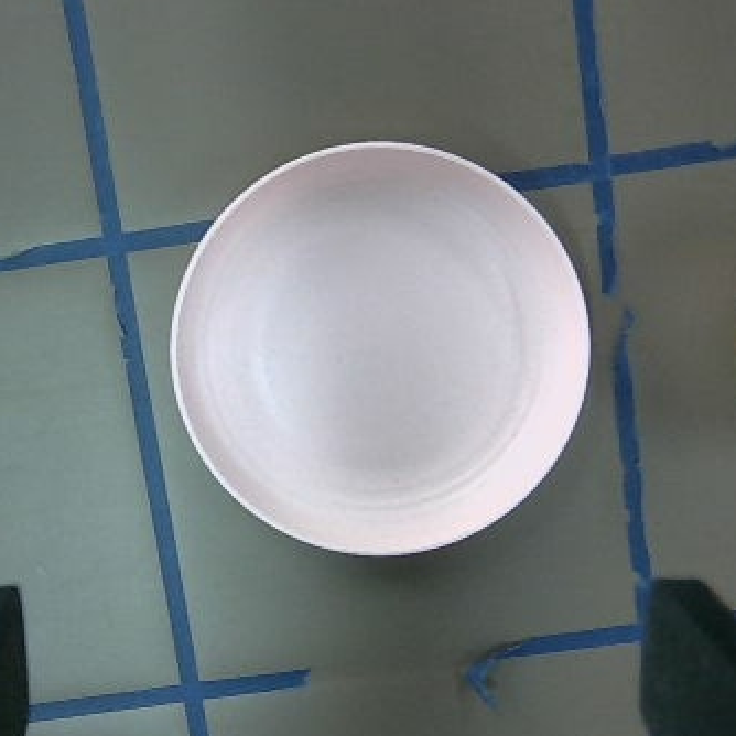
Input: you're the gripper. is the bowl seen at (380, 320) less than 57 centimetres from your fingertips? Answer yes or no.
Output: yes
